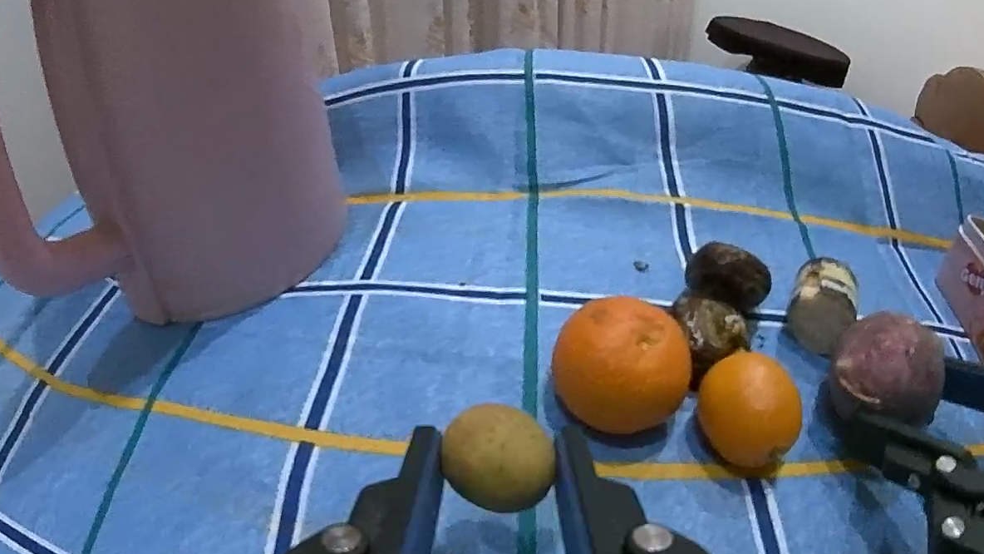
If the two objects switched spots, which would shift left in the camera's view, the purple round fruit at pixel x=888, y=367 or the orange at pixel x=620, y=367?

the purple round fruit

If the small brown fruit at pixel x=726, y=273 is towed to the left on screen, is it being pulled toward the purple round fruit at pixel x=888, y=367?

no

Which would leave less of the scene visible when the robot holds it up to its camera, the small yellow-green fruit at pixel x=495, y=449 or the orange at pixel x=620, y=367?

the orange

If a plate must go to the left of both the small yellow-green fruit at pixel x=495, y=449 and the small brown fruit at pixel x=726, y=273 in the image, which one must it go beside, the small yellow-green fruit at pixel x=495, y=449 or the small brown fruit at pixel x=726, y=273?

the small yellow-green fruit

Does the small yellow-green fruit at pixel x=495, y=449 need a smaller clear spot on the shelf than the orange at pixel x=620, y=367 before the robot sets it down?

yes

